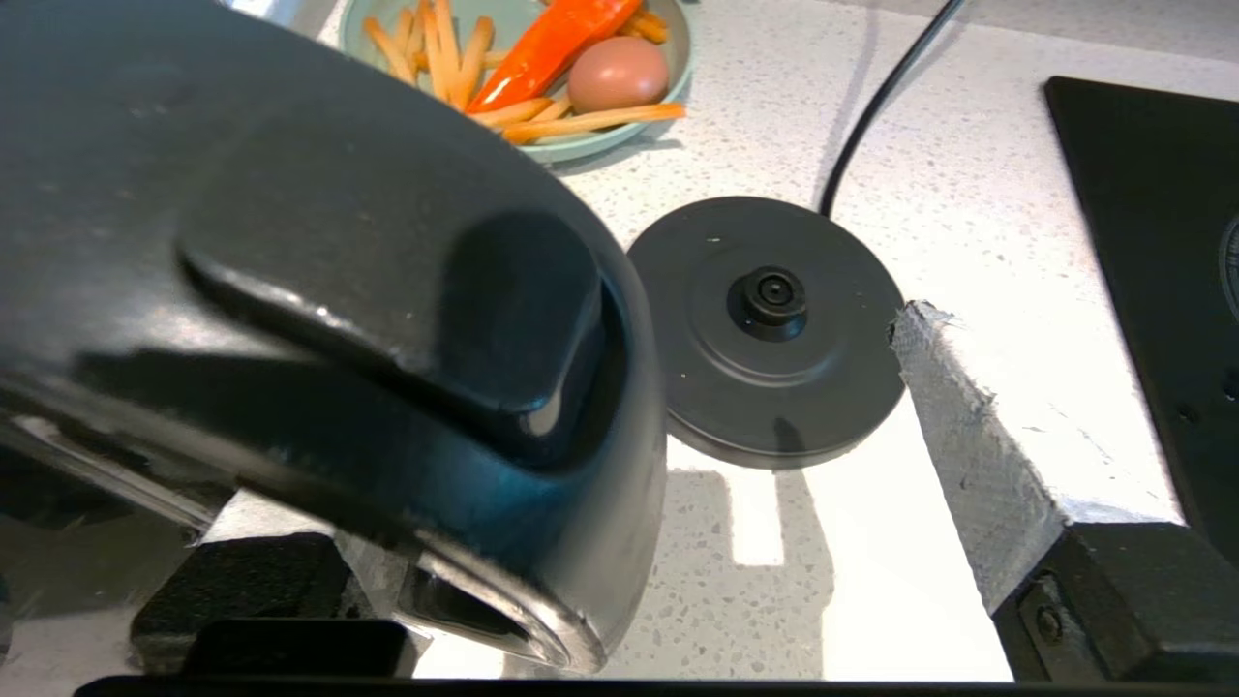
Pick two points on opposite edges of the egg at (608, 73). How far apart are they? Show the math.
Actual size ≈ 5.6 cm
Opposite edges: (566, 79), (668, 65)
Size in the image = √((668 - 566)² + (79 - 65)²) = 103 px
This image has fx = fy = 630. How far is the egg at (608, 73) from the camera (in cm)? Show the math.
Depth = focal length × actual size / size in the image = 630 × 5.6 / 103 = 34.3 cm
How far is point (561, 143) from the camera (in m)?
0.320
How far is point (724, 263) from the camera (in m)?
0.294
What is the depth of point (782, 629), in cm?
23.9
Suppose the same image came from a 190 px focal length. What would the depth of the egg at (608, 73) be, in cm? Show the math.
Depth = focal length × actual size / size in the image = 190 × 5.6 / 103 = 10.3 cm
